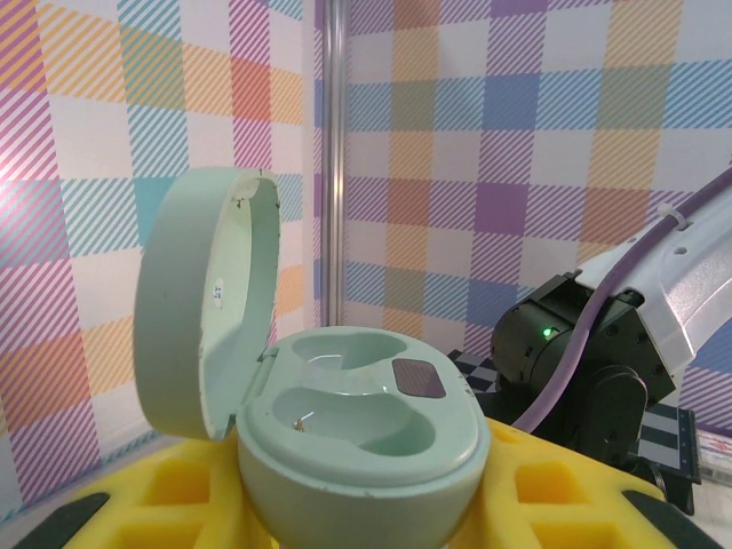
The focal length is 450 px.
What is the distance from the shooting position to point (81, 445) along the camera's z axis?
54.4 cm

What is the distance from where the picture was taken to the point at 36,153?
18.19 inches

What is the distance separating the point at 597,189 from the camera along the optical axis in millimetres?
703

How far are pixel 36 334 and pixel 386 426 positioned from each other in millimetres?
548

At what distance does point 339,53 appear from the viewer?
0.84 metres

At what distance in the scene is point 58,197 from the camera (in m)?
0.49

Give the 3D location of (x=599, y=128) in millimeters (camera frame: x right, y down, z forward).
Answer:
(370, -227, 685)

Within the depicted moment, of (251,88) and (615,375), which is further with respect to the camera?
(251,88)

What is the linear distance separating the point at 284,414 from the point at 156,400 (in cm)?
1.9

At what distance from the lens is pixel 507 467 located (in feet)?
0.22

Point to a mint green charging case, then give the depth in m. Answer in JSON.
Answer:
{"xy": [361, 429], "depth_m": 0.070}

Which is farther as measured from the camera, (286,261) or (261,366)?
(286,261)

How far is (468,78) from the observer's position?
30.09 inches

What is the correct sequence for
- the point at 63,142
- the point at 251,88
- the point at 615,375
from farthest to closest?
the point at 251,88, the point at 63,142, the point at 615,375

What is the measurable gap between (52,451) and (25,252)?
0.23 meters

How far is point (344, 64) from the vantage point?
2.826ft

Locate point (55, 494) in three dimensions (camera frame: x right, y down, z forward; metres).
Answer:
(-0.351, 0.252, 0.513)

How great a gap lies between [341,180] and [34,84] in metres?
0.55
